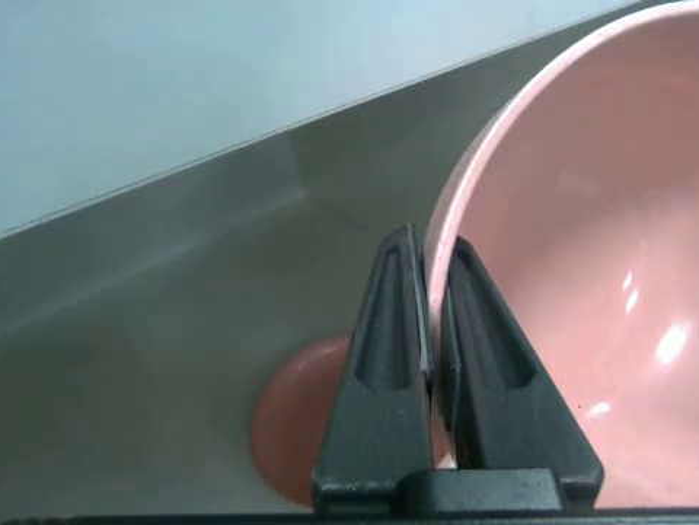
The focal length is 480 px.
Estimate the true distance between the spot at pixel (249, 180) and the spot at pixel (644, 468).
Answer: 0.584 metres
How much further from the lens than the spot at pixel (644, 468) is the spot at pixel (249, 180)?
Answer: 0.516 metres
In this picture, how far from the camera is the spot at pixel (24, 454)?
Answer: 0.357 metres
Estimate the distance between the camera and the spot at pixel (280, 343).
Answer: 0.426 metres
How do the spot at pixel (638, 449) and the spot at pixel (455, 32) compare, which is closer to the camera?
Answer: the spot at pixel (638, 449)
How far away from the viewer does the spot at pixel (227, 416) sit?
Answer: 0.367 metres
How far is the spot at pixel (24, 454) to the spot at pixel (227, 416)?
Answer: 0.143 metres
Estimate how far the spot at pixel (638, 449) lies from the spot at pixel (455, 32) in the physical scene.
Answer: 0.349 metres
